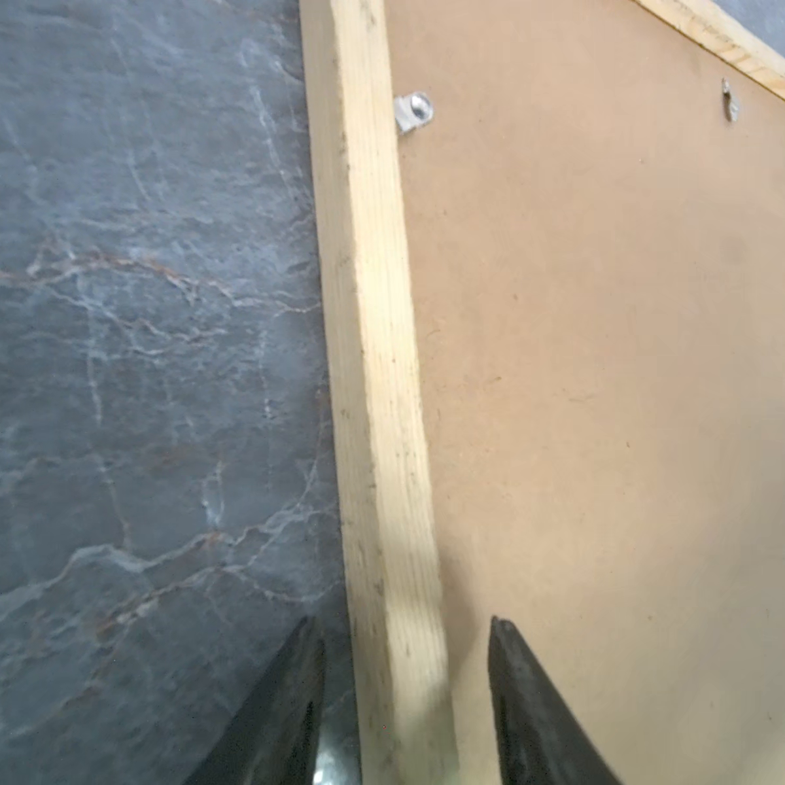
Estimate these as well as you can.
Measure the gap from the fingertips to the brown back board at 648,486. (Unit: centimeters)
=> Around 10.2 centimeters, I'd say.
